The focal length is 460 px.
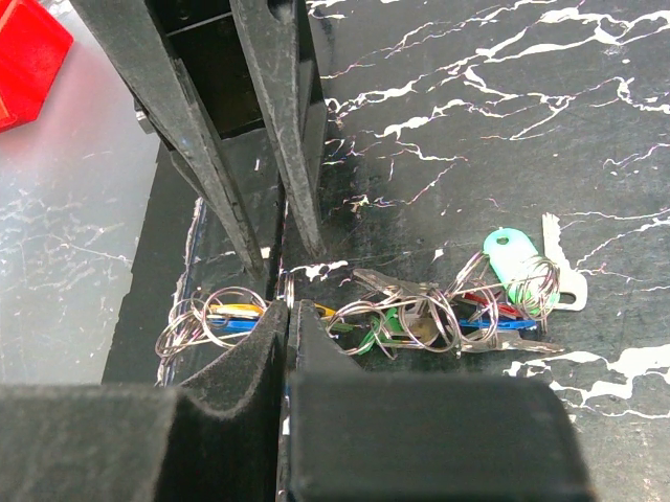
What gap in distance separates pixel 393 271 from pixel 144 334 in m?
0.172

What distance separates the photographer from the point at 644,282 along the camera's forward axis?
20.4 centimetres

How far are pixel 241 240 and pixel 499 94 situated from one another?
0.684 ft

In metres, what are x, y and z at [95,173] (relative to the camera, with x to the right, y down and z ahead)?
(-0.226, -0.074, 0.417)

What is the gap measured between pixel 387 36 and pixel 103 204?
276 mm

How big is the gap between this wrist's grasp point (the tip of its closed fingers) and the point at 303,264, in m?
0.130

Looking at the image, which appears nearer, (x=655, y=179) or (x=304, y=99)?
(x=304, y=99)

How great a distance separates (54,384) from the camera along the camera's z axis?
1.018ft

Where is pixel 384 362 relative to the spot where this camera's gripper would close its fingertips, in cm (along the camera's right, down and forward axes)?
(4.0, 3.7, 8.1)

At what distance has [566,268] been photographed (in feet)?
0.720

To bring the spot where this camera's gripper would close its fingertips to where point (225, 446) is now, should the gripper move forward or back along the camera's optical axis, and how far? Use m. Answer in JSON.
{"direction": "back", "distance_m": 0.101}

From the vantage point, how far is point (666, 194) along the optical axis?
218 millimetres

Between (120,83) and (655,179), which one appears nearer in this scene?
(655,179)

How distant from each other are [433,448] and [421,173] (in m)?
0.257

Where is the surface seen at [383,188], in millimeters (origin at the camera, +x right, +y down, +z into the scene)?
(29, -38, 282)

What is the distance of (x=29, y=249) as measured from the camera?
15.84 inches

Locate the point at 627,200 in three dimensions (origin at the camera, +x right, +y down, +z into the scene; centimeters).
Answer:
(14.1, -2.4, 22.4)

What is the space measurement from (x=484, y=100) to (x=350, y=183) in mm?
96

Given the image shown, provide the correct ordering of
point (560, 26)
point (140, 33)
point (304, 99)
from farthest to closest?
point (560, 26)
point (304, 99)
point (140, 33)

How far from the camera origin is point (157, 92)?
0.137 meters

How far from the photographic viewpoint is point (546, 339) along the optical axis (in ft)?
0.683

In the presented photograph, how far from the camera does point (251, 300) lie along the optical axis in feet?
0.918

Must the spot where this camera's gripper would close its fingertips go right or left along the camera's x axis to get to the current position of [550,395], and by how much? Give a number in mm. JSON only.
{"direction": "right", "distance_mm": 31}

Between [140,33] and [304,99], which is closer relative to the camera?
[140,33]

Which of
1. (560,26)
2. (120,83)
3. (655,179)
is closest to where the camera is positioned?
(655,179)

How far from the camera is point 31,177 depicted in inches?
18.32

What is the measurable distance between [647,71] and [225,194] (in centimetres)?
24.3
